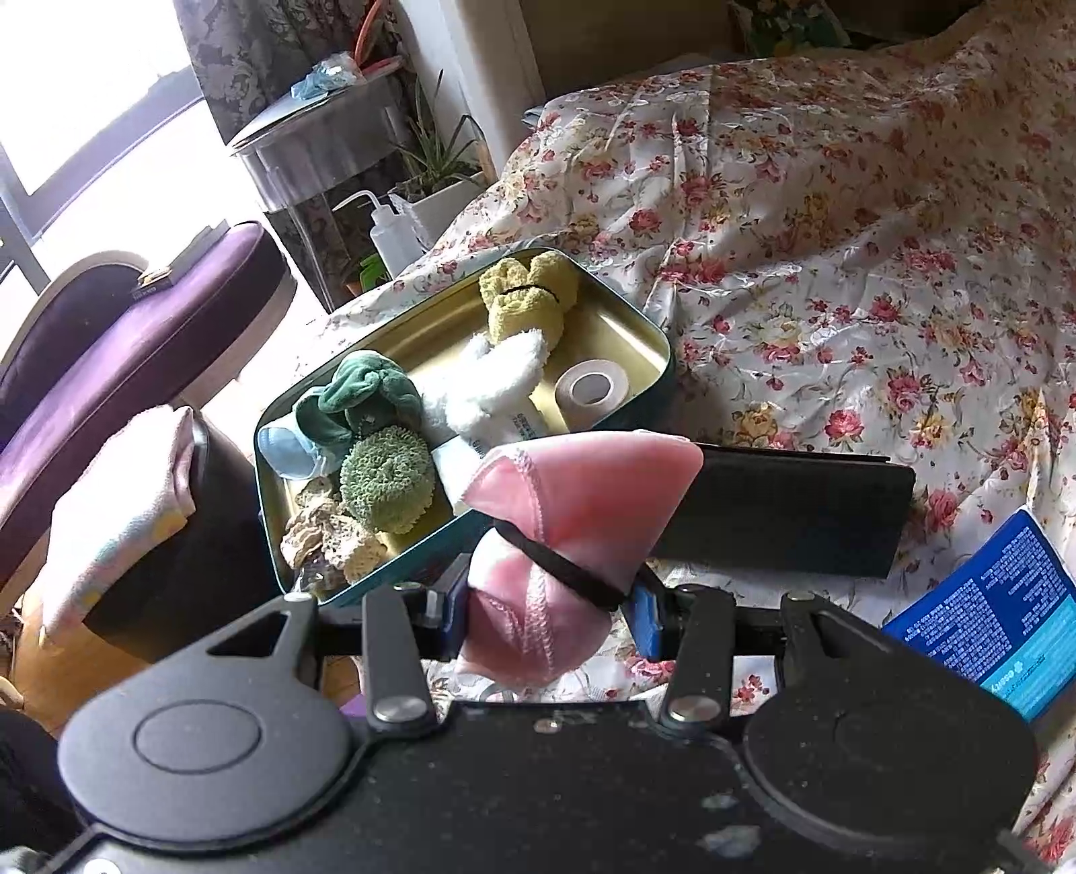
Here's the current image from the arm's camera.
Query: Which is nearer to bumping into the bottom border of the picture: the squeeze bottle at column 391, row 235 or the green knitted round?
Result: the green knitted round
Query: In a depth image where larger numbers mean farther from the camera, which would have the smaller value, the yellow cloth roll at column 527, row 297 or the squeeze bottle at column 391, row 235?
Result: the yellow cloth roll
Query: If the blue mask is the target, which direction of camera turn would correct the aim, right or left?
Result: left
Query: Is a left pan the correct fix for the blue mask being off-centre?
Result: yes
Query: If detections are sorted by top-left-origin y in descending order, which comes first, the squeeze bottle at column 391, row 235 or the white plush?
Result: the white plush
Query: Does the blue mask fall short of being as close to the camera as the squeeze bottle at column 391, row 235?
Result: no
